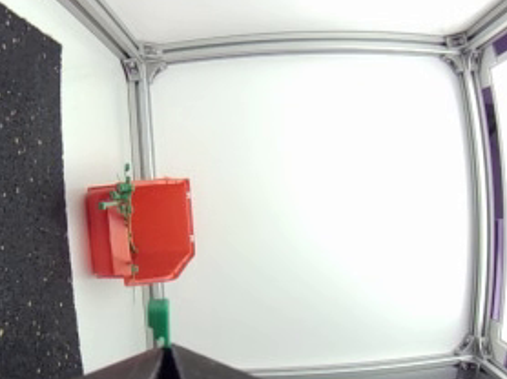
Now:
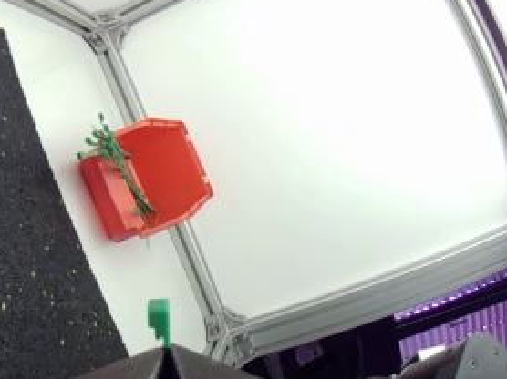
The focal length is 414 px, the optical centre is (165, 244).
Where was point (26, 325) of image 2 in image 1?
[14, 352]
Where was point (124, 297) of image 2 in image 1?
[94, 334]
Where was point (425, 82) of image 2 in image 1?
[417, 209]
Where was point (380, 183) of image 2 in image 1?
[345, 285]
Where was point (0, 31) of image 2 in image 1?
[58, 47]
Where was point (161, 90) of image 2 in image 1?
[178, 135]
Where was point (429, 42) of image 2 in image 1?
[434, 173]
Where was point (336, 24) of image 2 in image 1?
[357, 131]
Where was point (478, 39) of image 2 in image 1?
[480, 184]
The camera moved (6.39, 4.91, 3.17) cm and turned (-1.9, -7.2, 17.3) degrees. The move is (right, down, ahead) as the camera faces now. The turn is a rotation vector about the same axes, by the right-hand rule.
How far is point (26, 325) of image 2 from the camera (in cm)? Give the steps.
Match in image 1: (14, 352)
Lens distortion: too large to triangulate
Depth by eye ≈ 35.8 cm
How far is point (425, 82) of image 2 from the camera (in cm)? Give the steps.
Match in image 1: (417, 209)
Lens distortion: too large to triangulate
Depth by eye ≈ 65.8 cm
